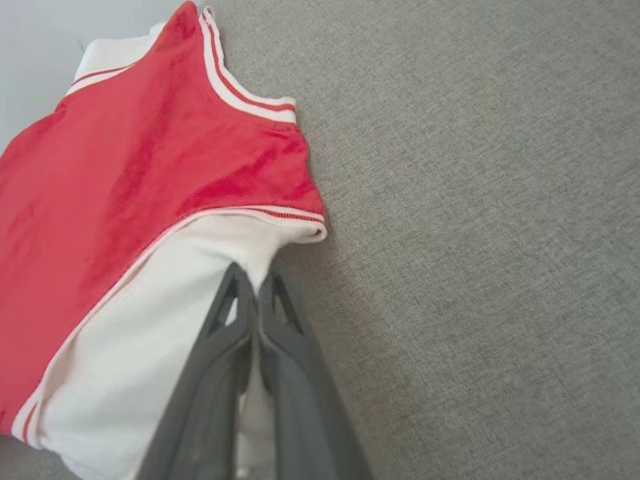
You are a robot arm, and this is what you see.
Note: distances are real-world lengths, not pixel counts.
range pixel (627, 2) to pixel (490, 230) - 117 millimetres
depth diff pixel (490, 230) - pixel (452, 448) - 25 millimetres
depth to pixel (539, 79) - 182 millimetres
